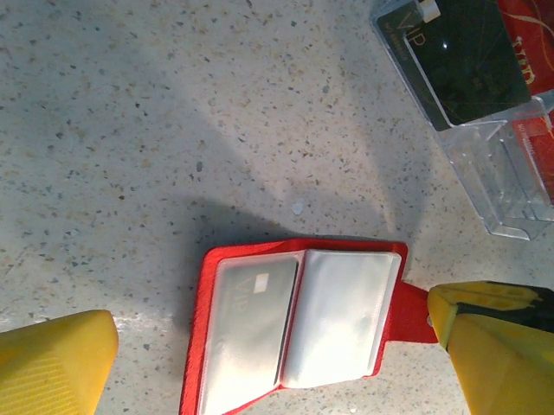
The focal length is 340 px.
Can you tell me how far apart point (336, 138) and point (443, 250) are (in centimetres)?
13.2

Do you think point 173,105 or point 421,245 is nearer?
point 173,105

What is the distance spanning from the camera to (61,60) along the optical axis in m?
0.146

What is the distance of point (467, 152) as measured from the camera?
248mm

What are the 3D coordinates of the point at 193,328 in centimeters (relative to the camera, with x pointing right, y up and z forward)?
(-4.3, -6.3, 17.4)

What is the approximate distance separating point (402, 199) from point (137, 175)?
171mm

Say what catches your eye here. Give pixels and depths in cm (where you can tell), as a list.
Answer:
- dark card [459,60]: 19.1 cm
- card holder [294,321]: 21.5 cm
- clear stand [506,181]

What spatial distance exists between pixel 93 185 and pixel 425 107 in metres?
0.203

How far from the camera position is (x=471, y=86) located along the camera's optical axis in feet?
0.648

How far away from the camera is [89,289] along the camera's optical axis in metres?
0.170

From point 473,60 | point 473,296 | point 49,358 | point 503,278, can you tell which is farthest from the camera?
point 503,278

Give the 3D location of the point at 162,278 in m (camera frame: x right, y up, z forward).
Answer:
(-0.063, -0.039, 0.183)

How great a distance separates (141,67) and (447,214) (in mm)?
227

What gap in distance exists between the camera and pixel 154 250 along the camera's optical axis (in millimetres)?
178

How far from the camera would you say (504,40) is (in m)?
0.176

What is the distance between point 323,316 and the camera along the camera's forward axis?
219 millimetres

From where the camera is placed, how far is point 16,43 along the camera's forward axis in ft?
0.457

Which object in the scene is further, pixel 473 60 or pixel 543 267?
pixel 543 267
